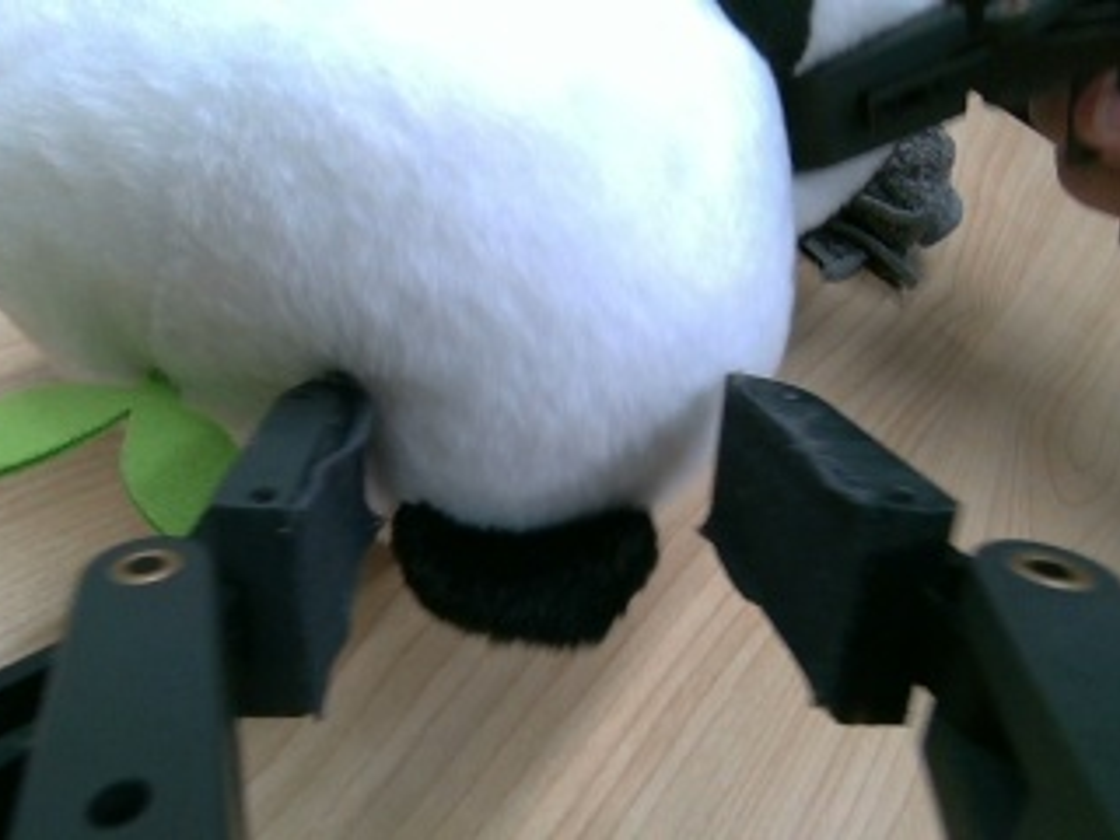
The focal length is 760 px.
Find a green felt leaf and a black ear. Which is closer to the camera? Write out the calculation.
Green felt leaf: at (40, 421), depth ≈ 15.2 cm
Black ear: at (540, 586), depth ≈ 10.6 cm
Depths: 10.6 < 15.2
Answer: black ear
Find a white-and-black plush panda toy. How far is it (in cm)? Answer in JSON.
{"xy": [453, 201], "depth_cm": 9.5}
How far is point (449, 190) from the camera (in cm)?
9.5
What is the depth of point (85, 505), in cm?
14.9
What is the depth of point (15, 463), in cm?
14.6
